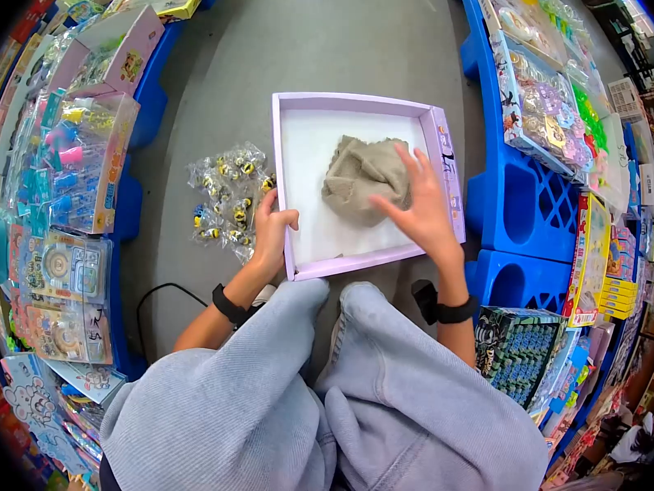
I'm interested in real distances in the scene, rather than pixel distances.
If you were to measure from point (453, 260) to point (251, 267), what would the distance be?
0.840ft

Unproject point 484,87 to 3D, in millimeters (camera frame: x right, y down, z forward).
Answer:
(315, -316, 356)

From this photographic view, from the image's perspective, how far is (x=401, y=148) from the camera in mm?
305

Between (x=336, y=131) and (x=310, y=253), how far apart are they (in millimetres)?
210

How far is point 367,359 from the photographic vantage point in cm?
29.5

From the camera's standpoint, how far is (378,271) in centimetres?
51.0

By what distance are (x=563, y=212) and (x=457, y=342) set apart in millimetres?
418

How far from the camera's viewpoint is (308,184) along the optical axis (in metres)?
0.390

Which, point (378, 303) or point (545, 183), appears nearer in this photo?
point (378, 303)

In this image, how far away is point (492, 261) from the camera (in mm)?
359

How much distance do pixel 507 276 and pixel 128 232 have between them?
2.522 feet

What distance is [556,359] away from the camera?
36.5cm

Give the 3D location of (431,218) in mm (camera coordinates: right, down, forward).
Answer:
(126, -33, 285)

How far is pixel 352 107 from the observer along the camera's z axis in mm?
402

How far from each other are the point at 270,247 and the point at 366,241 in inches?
6.82

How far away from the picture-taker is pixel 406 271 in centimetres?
47.6

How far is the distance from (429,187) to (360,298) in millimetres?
170

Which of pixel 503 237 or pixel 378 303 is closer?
pixel 378 303

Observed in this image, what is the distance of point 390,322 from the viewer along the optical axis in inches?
9.57

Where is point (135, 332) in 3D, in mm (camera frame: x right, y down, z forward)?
(-437, 199, 425)
